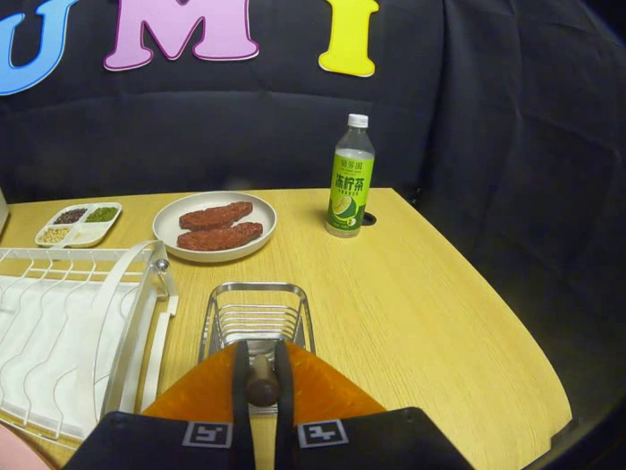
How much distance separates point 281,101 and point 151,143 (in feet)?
1.040

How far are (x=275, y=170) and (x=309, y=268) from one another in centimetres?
38.0

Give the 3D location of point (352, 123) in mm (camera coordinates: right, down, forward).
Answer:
(61, -177, 383)

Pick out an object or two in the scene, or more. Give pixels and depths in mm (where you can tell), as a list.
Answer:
- dark wooden spoon handle [263,386]
- small wire basket [258,314]
- white wire dish rack [29,332]
- pale wooden table [418,323]: 317 mm

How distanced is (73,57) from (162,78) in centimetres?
24.7

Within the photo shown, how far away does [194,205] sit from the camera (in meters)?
0.510

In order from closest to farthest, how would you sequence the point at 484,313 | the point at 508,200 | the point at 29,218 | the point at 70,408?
the point at 70,408
the point at 484,313
the point at 29,218
the point at 508,200

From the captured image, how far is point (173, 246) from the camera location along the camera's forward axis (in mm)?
364

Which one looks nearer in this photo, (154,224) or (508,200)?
(154,224)

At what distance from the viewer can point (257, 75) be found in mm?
551

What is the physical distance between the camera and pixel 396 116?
2.346 feet

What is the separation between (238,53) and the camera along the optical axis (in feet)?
1.664

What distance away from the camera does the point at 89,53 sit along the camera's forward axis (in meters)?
0.379

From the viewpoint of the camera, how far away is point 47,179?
49.8 cm

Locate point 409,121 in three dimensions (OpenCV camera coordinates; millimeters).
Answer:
(280, -355, 733)

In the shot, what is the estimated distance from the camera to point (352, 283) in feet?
1.239

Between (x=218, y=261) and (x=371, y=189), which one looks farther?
(x=371, y=189)

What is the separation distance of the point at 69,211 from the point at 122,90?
1.071ft
